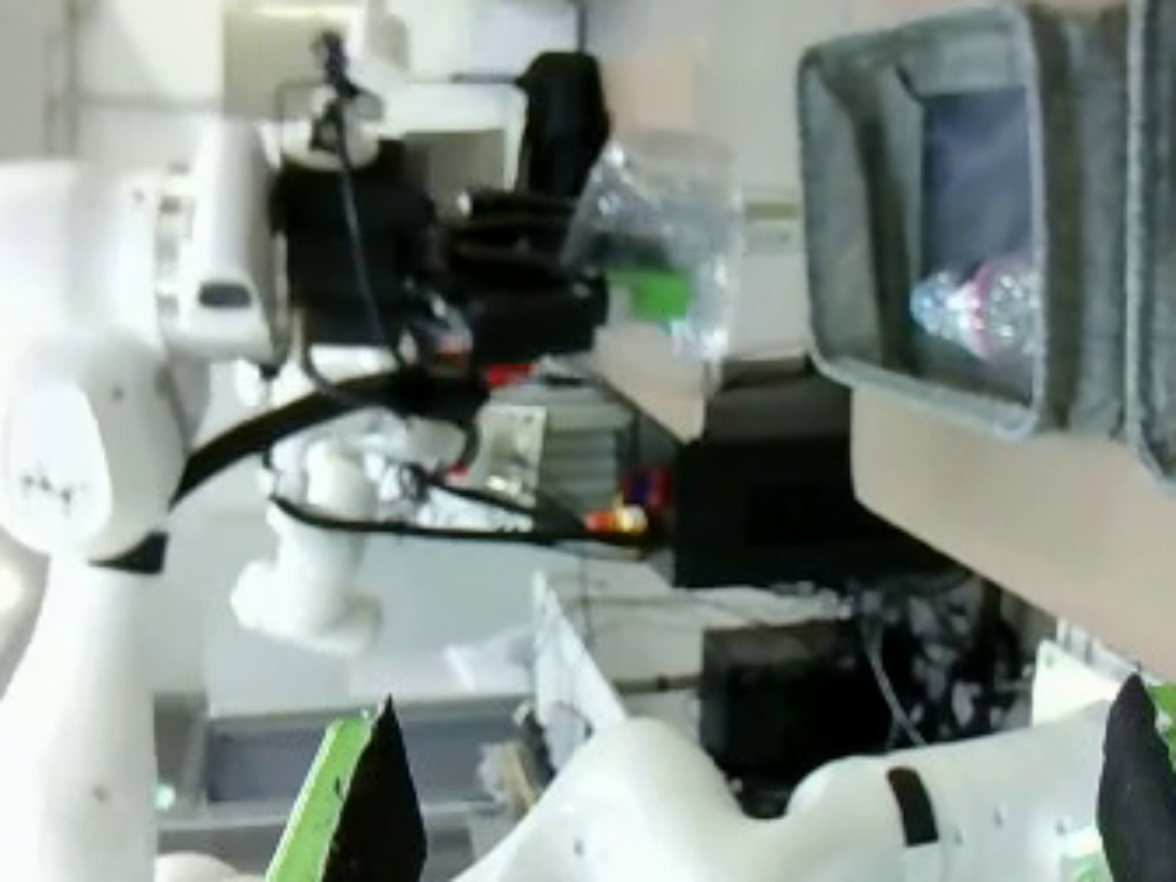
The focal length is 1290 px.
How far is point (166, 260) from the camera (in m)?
0.504
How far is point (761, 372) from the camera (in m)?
2.246
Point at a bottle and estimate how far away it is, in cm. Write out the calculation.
Position in the image: (981, 309)
Edges: (973, 270), (981, 357)
Size in the image = √((981 - 973)² + (357 - 270)²) = 87 px
Actual size ≈ 4.8 cm
Distance = focal length · actual size / size in the image = 1290 · 4.8 / 87 = 71.2 cm
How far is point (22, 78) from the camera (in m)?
4.426
